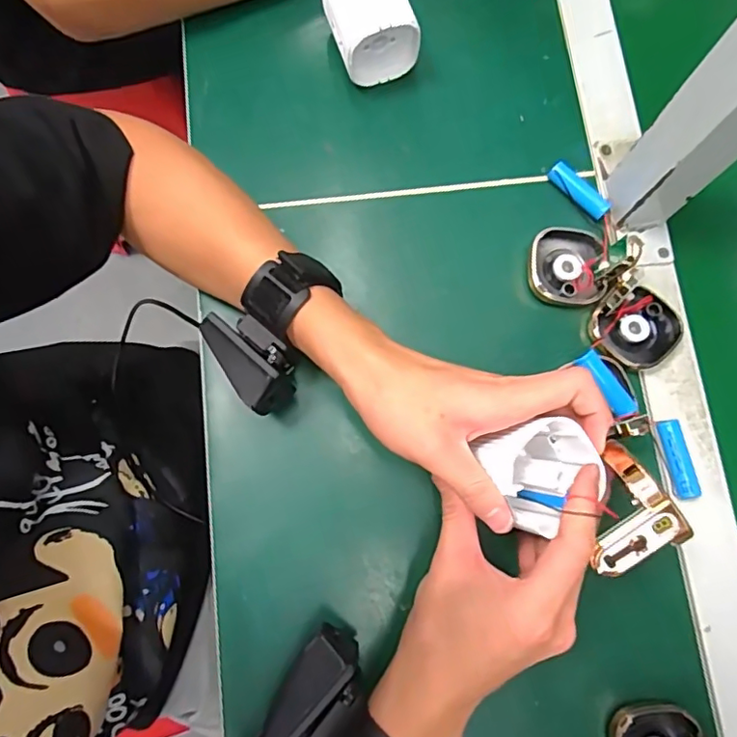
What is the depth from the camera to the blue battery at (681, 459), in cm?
36.3
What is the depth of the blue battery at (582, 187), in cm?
40.0
